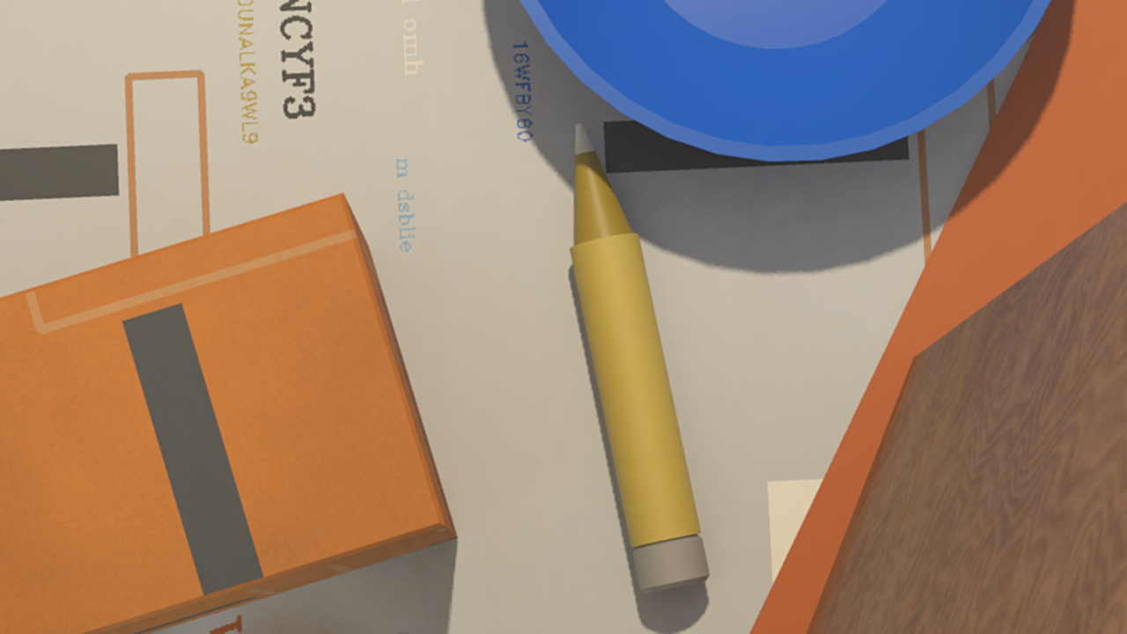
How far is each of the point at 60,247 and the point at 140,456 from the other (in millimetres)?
99

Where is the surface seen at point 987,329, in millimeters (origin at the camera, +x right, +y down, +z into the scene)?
(70, 2, 520)

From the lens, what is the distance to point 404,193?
65.0 cm

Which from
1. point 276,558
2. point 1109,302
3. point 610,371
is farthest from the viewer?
point 610,371

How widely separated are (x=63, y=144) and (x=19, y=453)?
0.11m

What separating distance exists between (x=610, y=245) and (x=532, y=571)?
0.225ft

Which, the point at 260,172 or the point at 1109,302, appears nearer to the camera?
the point at 1109,302

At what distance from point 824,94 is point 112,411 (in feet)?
0.54

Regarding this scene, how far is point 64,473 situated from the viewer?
56.2cm

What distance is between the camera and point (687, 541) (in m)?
0.63

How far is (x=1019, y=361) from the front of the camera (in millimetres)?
457

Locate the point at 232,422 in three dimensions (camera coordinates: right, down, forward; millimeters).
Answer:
(-59, 19, 563)

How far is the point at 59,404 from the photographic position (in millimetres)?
563

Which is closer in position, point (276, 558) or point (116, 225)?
point (276, 558)

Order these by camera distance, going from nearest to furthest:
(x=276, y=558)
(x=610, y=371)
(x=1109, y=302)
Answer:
1. (x=1109, y=302)
2. (x=276, y=558)
3. (x=610, y=371)

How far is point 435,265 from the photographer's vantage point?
2.128 feet

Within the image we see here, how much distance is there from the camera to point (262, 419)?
1.848 ft

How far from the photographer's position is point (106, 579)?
0.56m

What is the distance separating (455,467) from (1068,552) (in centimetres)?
31.4

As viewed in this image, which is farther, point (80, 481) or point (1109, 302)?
point (80, 481)

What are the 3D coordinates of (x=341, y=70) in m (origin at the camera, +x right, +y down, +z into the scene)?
(-0.046, -0.051, 0.652)

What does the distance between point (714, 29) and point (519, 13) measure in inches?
1.60

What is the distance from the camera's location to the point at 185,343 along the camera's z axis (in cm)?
56.5
